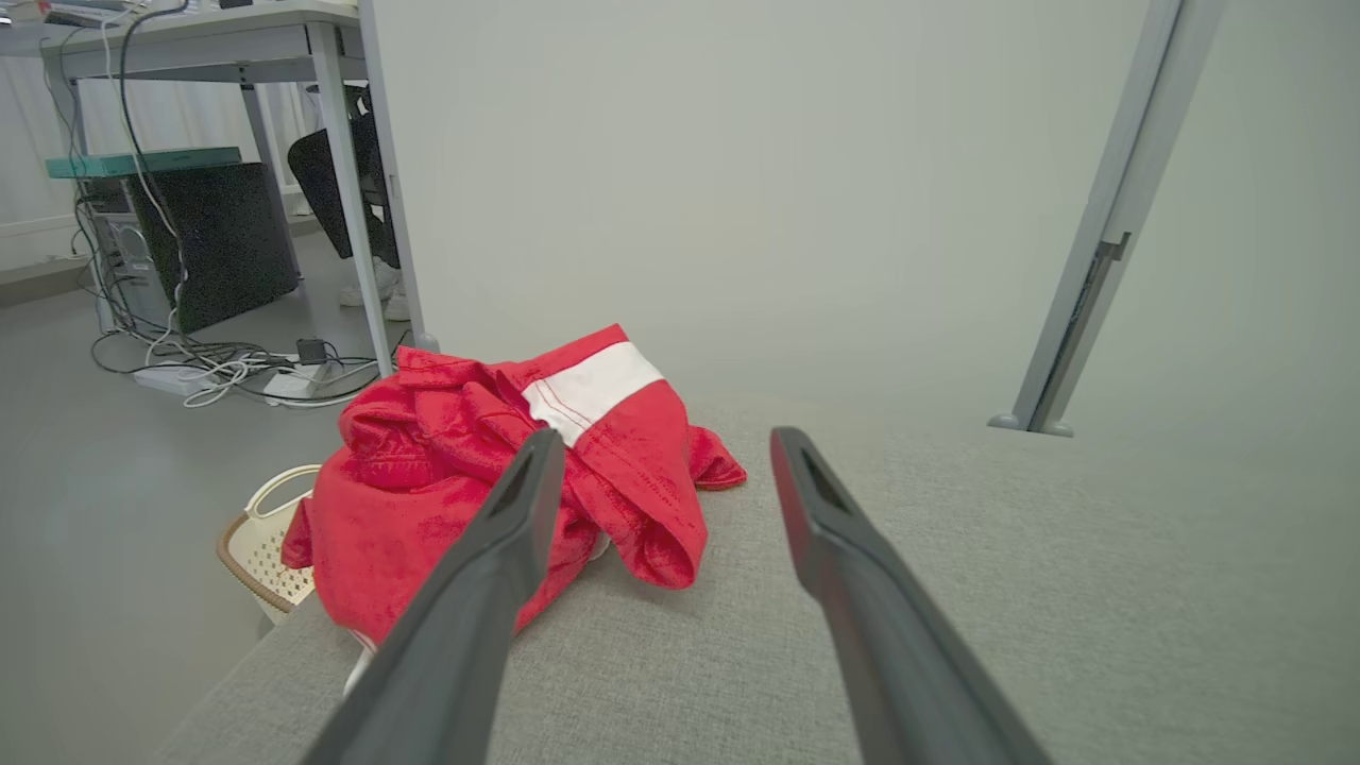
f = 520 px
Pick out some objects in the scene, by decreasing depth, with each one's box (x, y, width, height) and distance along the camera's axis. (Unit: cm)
- black computer tower: [99, 163, 200, 170], 172.7 cm
- black power adapter: [296, 338, 31, 28], 136.0 cm
- white power strip: [133, 362, 81, 35], 128.3 cm
- white power strip: [262, 354, 70, 52], 128.0 cm
- white desk: [0, 0, 392, 375], 93.8 cm
- beige plastic basket: [217, 464, 104, 160], 62.0 cm
- red cloth: [283, 325, 463, 318], 25.8 cm

